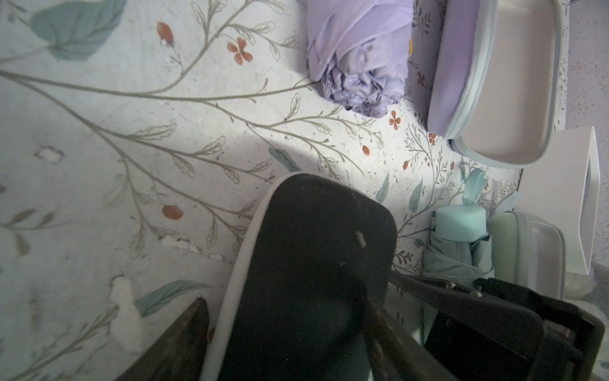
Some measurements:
My fingers vs the mint sleeve at (527, 250): how far apart, left to right? I need it in cm.
23.9 centimeters right, roughly.
What lateral offset do the fingertips have to make up to be aligned with the mint umbrella at (459, 243)? I need it in cm.
14.4 centimeters right, roughly.
How far away along the pointing direction is the mint umbrella at (459, 243) from the gripper fingertips? I need it in cm.
Approx. 7.8 centimeters.
would 19 centimeters of forward travel leave the gripper short of the mint sleeve at (527, 250)
Answer yes or no.
no
